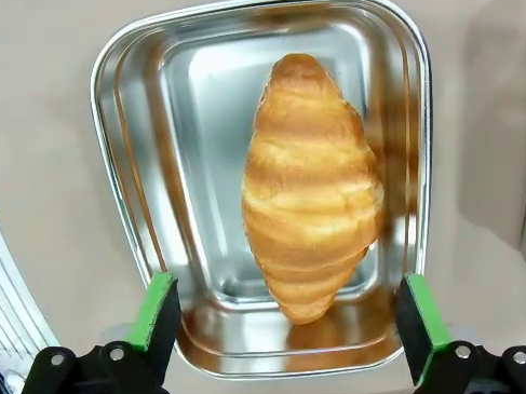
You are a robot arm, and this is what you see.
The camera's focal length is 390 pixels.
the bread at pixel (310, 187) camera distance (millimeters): 164
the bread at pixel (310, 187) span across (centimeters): 6.6
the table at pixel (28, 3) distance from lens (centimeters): 17.3
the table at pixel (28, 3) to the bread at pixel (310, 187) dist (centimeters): 18.7
